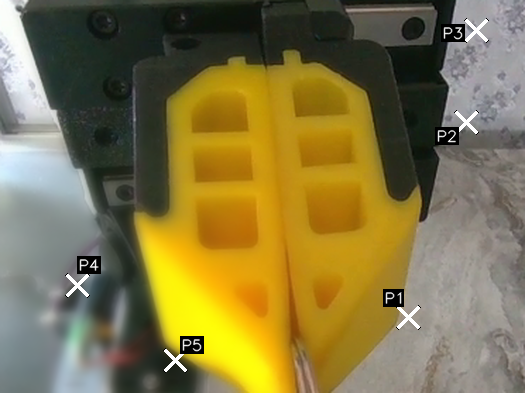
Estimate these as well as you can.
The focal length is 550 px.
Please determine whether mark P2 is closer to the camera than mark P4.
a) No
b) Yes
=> a)
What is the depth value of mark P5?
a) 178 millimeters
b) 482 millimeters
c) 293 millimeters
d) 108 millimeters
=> b)
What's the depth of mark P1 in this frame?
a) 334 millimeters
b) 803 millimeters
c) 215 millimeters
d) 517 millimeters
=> d)
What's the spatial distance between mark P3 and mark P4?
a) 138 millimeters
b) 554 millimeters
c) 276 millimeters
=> b)
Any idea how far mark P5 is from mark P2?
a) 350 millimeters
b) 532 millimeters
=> b)
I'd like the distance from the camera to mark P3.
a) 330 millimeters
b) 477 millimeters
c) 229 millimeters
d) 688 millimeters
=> d)
